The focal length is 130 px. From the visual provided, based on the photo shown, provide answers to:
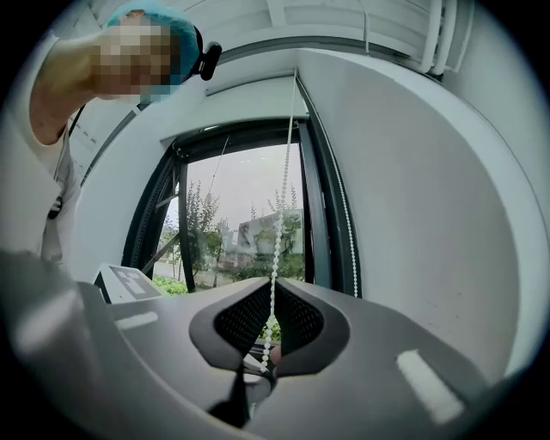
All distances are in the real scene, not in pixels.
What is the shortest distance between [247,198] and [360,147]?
47.8cm

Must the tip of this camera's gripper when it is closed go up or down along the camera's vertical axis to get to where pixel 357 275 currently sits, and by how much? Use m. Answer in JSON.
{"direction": "down", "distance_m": 0.052}

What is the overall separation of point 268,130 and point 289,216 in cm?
36.5

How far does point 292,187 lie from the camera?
531 millimetres

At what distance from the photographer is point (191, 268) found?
0.593m

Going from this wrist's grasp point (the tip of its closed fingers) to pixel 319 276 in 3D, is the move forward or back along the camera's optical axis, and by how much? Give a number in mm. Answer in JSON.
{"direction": "forward", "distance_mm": 143}

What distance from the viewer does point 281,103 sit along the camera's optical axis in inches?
18.67

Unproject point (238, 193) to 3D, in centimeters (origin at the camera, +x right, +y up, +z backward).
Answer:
(-17.5, 11.1, -57.8)

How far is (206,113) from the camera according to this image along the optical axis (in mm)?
522

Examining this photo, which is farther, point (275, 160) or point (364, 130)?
point (275, 160)

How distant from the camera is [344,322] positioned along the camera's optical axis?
4.4 centimetres

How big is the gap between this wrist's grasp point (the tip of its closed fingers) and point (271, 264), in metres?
0.476

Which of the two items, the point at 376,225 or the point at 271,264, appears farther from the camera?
the point at 271,264

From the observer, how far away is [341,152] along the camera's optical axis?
26.5 cm

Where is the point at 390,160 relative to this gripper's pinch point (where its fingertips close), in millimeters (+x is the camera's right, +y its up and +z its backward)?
(139, 120, -8)

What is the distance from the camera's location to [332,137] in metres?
0.311

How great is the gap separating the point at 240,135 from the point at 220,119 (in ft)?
0.434

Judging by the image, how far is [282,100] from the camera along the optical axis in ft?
1.601

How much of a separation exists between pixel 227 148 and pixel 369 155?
0.596m

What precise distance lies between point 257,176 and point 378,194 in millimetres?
501

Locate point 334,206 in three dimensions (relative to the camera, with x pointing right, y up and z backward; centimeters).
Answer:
(12.4, 2.4, -26.3)

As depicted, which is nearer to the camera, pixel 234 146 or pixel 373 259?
pixel 373 259

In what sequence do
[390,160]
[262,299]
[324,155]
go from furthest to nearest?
[324,155] → [390,160] → [262,299]

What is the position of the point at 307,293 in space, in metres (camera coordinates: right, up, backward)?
(0.020, -0.049, -0.075)

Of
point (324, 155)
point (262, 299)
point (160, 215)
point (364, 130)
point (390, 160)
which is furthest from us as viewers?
point (160, 215)

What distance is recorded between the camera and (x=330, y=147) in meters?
0.325

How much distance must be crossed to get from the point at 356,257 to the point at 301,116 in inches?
20.40
